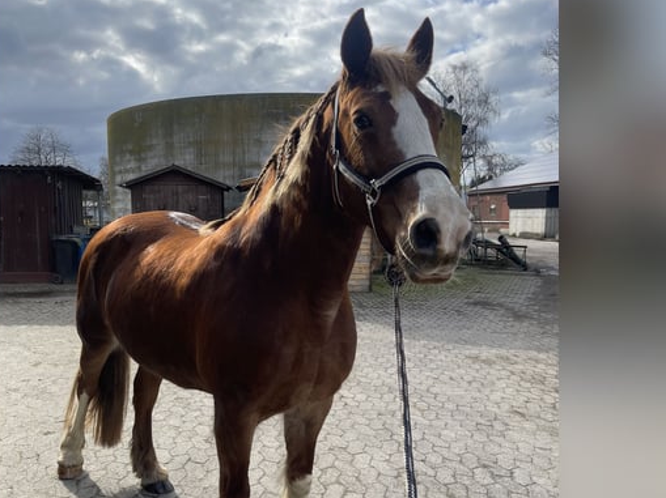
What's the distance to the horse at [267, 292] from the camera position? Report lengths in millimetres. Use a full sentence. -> The depth of the horse at [267, 292] is 2115 millimetres.
